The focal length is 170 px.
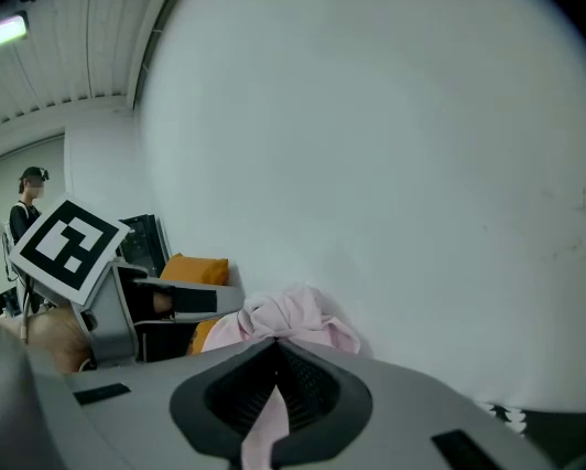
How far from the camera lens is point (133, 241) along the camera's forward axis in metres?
1.054

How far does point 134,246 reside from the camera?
3.482ft

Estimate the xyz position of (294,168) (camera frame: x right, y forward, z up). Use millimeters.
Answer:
(3, 275, 113)

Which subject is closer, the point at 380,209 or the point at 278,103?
the point at 380,209

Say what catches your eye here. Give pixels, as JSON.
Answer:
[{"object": "person", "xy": [28, 205]}]

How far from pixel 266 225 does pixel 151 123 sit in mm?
1488

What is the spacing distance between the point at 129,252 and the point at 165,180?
0.803 meters

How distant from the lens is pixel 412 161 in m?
0.168

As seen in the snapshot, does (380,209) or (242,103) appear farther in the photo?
(242,103)

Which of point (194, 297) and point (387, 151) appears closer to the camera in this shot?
point (194, 297)

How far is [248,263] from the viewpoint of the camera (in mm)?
431

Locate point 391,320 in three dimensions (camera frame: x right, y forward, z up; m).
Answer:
(0.154, 0.216, -0.127)

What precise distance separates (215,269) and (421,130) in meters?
0.526

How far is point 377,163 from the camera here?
7.66 inches

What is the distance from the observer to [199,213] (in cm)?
57.3

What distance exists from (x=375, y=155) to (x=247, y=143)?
0.856ft

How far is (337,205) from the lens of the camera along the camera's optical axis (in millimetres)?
242

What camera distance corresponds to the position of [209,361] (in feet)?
0.207
